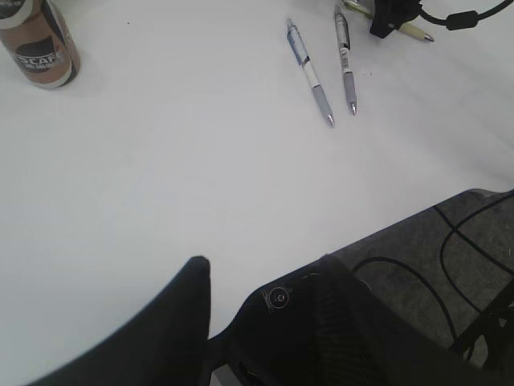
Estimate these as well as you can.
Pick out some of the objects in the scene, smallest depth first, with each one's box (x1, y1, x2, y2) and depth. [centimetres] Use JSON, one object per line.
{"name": "brown Nescafe can", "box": [0, 0, 80, 88], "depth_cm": 33.2}
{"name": "grey and black pen", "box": [287, 18, 335, 127], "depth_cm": 48.5}
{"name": "grey and black pen", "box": [334, 4, 357, 115], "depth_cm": 50.9}

